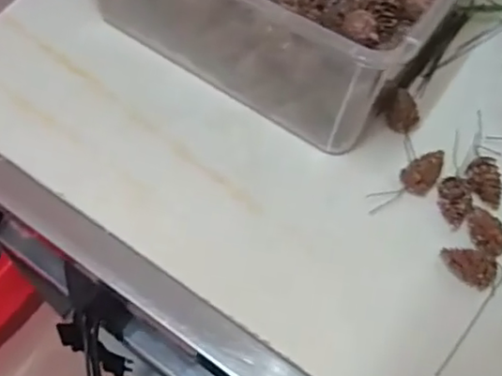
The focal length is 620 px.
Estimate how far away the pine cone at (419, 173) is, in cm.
44.6
